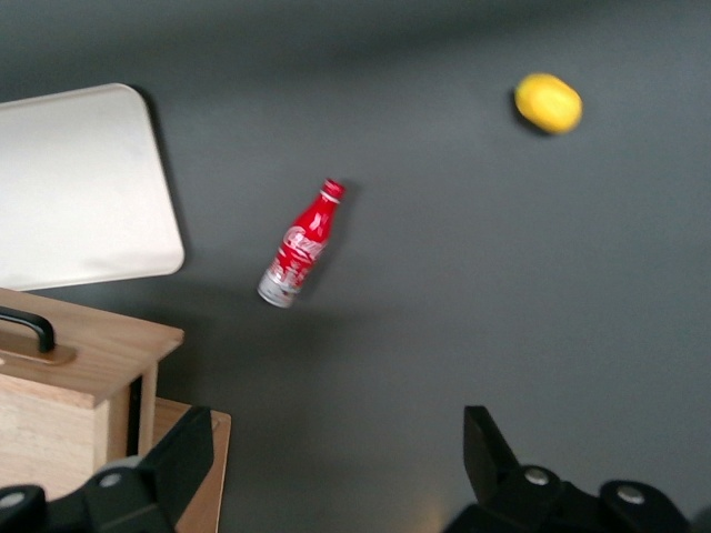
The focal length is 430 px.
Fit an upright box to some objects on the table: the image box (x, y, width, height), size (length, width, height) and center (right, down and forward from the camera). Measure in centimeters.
- yellow lemon: [514, 73, 68, 61], [8.2, 5.7, 2.5], [23.2, -19.7, 51.3] cm
- red coca-cola bottle: [258, 179, 88, 129], [18.4, 5.1, 3.9], [-6.8, -2.9, 57.1] cm

